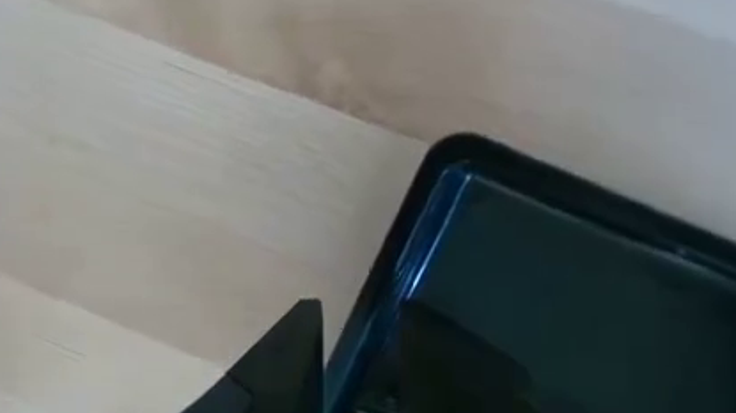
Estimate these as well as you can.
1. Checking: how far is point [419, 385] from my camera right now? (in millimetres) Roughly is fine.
87
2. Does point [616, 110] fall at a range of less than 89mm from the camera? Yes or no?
no
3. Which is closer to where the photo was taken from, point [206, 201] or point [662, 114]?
point [662, 114]
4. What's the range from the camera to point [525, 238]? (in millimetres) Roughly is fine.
158
